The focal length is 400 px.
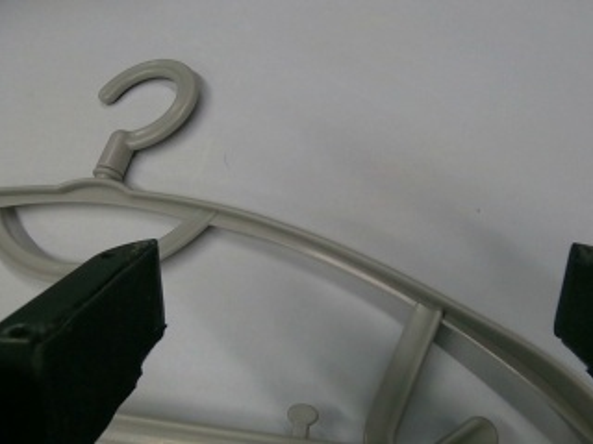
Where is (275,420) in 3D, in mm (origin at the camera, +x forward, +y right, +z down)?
(145, -7, 71)

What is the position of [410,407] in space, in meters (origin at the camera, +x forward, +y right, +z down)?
(0.138, 0.040, 0.065)

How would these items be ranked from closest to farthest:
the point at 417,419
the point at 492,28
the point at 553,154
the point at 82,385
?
the point at 82,385
the point at 417,419
the point at 553,154
the point at 492,28

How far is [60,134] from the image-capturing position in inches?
9.20

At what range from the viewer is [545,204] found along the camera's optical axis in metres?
0.164

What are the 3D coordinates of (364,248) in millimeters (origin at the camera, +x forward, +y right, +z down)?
(169, 29, 11)

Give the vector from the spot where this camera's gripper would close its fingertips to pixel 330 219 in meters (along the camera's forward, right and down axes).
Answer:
(0.067, 0.000, -0.008)

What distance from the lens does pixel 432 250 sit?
0.536ft

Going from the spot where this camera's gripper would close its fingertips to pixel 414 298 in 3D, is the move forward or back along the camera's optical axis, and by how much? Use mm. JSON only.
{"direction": "forward", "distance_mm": 39}

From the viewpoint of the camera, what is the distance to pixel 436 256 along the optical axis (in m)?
0.162

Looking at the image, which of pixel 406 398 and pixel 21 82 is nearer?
pixel 406 398

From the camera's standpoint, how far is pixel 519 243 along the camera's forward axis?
0.518 feet

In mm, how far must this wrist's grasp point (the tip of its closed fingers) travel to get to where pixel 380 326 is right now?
56

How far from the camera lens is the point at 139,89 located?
0.785 ft

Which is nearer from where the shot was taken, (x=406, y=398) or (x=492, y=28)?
(x=406, y=398)

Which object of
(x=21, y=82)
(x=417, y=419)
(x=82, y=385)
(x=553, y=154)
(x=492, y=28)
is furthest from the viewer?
(x=21, y=82)

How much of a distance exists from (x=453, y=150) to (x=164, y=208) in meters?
0.137

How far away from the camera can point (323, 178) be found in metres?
0.189

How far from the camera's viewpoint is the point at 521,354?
0.435ft

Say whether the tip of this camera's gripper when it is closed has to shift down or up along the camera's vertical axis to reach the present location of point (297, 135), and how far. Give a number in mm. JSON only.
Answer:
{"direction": "up", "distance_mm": 50}

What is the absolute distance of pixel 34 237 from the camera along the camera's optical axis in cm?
20.2

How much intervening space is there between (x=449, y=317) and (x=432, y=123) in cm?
9.8

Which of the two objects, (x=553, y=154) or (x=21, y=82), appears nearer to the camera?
(x=553, y=154)

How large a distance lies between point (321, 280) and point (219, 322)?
45 millimetres

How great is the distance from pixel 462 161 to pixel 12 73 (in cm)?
28.2

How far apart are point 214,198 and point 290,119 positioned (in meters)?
0.057
